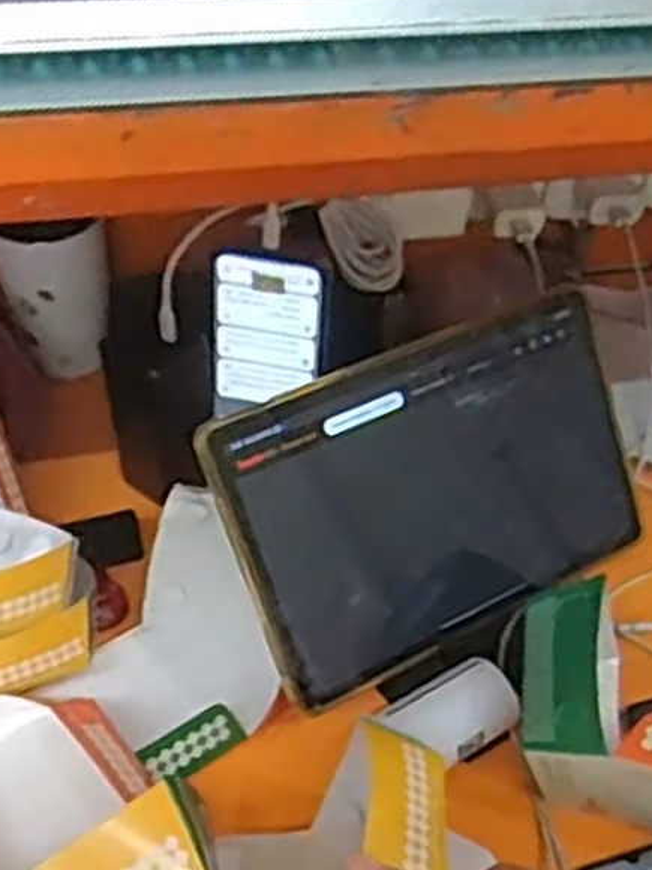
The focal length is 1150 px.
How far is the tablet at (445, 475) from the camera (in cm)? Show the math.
Opposite edges: (243, 574), (617, 425)
Actual size ≈ 23.2 cm
Size in pixels = √((617 − 243)² + (574 − 425)²) = 403 px
Distance from the camera = focal length × actual size ÷ size in pixels = 1150 × 23.2 ÷ 403 = 66.2 cm
